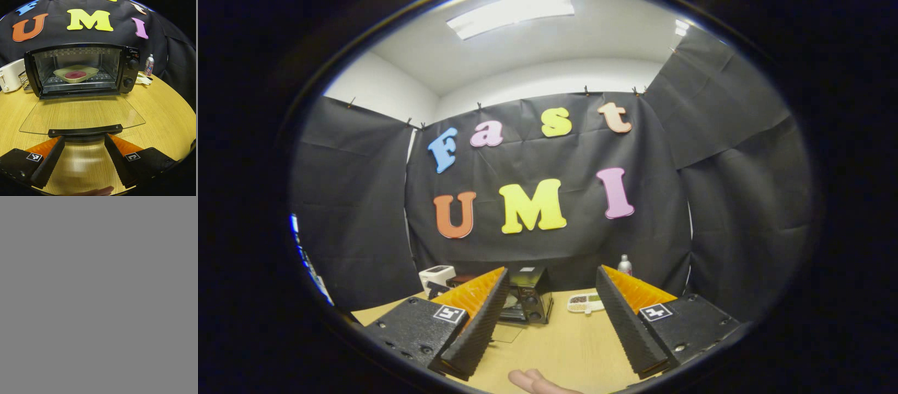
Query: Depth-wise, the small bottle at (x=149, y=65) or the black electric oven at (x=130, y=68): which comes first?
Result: In this photo, of the small bottle at (x=149, y=65) and the black electric oven at (x=130, y=68), the one closer to the camera is the black electric oven.
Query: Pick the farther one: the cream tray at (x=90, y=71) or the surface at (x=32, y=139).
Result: For the cream tray at (x=90, y=71) versus the surface at (x=32, y=139), the deeper object is the cream tray at (x=90, y=71).
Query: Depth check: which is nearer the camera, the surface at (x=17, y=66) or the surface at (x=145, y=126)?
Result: Out of the surface at (x=17, y=66) and the surface at (x=145, y=126), closest to the camera is the surface at (x=145, y=126).
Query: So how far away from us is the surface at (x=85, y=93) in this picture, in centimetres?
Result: The surface at (x=85, y=93) sits 27.1 cm from the camera.
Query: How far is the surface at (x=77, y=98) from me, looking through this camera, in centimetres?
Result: The estimated depth of the surface at (x=77, y=98) from the camera is 28.3 cm.
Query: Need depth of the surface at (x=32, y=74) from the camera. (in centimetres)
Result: From the lens, the surface at (x=32, y=74) is about 18.4 cm away.
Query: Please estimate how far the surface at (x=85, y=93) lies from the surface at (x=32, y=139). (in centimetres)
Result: As the crow flies, the surface at (x=85, y=93) to the surface at (x=32, y=139) is 21.6 cm.
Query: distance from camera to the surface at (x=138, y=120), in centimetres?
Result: The surface at (x=138, y=120) has a depth from the camera of 22.3 cm.
